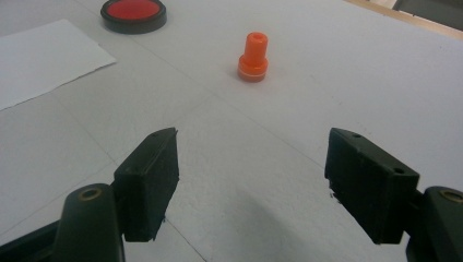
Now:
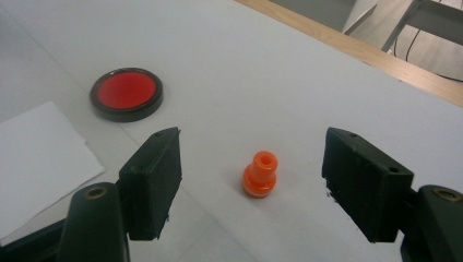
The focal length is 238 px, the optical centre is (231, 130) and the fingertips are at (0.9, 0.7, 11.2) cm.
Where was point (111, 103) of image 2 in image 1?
[120, 15]
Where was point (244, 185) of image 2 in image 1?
[240, 70]
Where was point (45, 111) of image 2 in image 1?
[60, 26]
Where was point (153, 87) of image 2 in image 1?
[157, 7]
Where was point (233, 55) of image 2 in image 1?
out of view
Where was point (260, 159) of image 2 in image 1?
[253, 37]
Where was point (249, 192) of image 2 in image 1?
[245, 75]
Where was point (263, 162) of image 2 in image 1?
[255, 37]
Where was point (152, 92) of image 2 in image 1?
[156, 9]
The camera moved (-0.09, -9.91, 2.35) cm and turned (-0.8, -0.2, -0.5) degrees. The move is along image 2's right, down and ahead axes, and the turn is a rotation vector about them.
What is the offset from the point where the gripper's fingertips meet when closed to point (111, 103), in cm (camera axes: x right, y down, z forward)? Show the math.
In image 1: (120, 15)
Lens distortion: small
Without the rotation = (120, 15) rotated by (0.8, 0.2, 0.5) degrees = (121, 10)
Parallax in y = 10 - 103 = -93 px
Pixels from centre = 10 - 130 = -120 px
Depth = (focal length * move down - pixels from centre * move ahead) / parallax = (238 * (-9.91) - (-120) * 2.35) / (-93) = (-2358.58 - (-282)) / (-93) = -2076.58 / (-93) = 22.3 cm
Right of the camera = (x - centre x) * depth / focal length = (111 - 231) * 22.3 / 238 = -11.2 cm
Down from the camera = (y - centre y) * depth / focal length = (103 - 130) * 22.3 / 238 = -2.5 cm
From the fingertips = (right, down, depth) - fingertips = (-11.2, -2.5, 22.3) - (0.9, 0.7, 11.2) = (-12.1, -3.2, 11.1) cm
Between the fingers? no
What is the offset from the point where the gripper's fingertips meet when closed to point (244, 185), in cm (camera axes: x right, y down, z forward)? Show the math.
In image 1: (240, 70)
Lens distortion: small
Without the rotation = (240, 70) rotated by (0.8, 0.2, 0.5) degrees = (241, 67)
Parallax in y = 67 - 185 = -118 px
Pixels from centre = 67 - 130 = -63 px
Depth = (focal length * move down - pixels from centre * move ahead) / parallax = (238 * (-9.91) - (-63) * 2.35) / (-118) = (-2358.58 - (-148.05)) / (-118) = -2210.53 / (-118) = 18.7 cm
Right of the camera = (x - centre x) * depth / focal length = (244 - 231) * 18.7 / 238 = 1.0 cm
Down from the camera = (y - centre y) * depth / focal length = (185 - 130) * 18.7 / 238 = 4.3 cm
From the fingertips = (right, down, depth) - fingertips = (1.0, 4.3, 18.7) - (0.9, 0.7, 11.2) = (0.1, 3.6, 7.5) cm
Between the fingers? no
